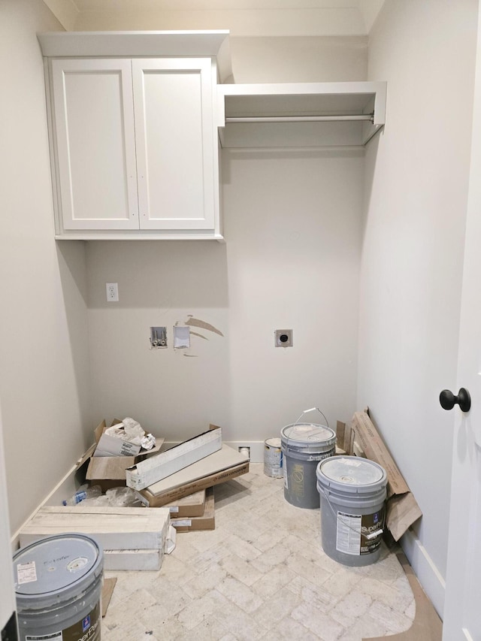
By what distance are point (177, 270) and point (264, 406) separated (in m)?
1.13

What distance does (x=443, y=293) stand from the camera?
1.55 metres

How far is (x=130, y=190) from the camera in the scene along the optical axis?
2.26m

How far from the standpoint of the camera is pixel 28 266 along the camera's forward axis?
2.00 m

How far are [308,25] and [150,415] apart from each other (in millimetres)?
2736

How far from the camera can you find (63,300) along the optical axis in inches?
94.3

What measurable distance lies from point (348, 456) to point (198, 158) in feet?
5.89

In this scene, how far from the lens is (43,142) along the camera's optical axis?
7.07 feet

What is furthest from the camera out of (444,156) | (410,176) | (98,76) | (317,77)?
(317,77)

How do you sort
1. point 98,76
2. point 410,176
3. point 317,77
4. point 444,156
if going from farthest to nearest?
point 317,77 → point 98,76 → point 410,176 → point 444,156

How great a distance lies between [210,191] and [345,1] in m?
1.42

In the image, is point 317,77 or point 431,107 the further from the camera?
point 317,77

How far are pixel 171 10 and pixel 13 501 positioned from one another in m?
2.84

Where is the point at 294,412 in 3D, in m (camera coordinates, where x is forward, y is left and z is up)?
(2.90, -0.39, -0.65)

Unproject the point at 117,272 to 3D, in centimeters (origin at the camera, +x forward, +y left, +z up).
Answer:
(276, 83, 33)

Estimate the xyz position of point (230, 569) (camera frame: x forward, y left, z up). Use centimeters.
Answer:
(188, 5, -115)

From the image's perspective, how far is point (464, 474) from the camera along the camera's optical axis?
1.13 meters

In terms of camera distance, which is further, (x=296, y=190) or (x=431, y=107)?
(x=296, y=190)

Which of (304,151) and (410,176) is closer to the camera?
(410,176)

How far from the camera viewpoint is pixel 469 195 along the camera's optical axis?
109cm

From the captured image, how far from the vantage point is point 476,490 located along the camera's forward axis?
108 centimetres

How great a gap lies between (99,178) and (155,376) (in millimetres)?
1334

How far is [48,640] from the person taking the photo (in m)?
1.24
